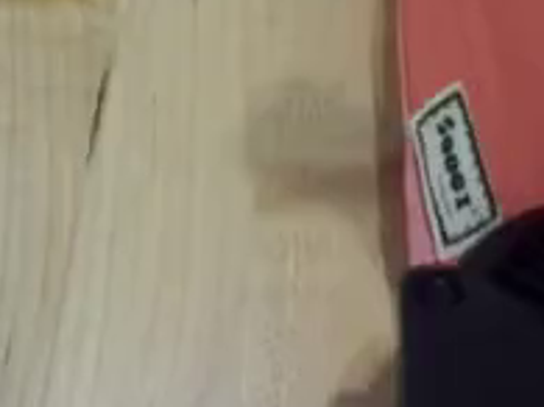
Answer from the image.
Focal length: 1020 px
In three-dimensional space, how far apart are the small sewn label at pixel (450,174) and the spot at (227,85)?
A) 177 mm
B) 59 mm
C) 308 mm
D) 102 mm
D

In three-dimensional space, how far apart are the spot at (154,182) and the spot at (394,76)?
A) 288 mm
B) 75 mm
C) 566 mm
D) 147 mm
B

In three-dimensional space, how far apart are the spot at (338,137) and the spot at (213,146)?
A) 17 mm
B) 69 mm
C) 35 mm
C

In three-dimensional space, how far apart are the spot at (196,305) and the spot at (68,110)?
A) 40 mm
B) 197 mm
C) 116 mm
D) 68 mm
D

